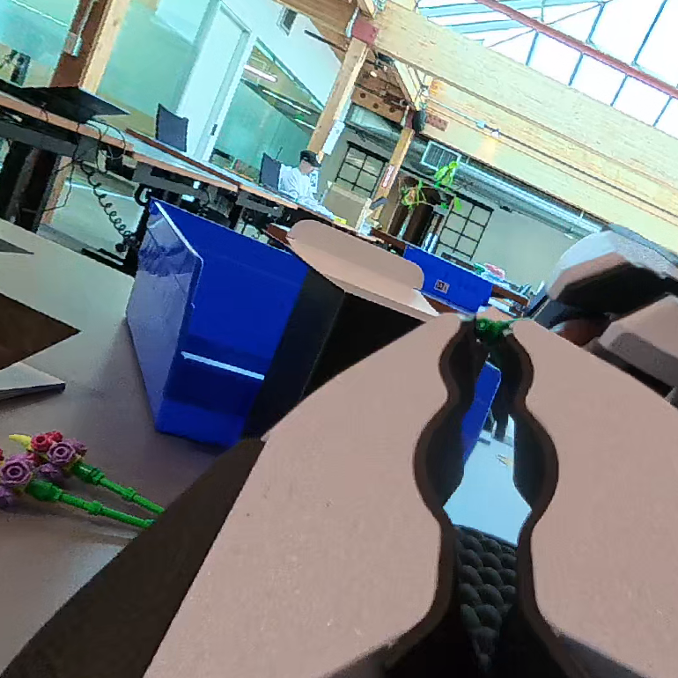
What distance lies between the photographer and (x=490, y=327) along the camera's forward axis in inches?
4.90

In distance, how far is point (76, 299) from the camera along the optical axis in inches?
25.94

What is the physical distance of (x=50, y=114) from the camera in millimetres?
2770

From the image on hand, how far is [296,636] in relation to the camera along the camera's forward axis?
0.070 metres

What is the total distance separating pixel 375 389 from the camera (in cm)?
10.6
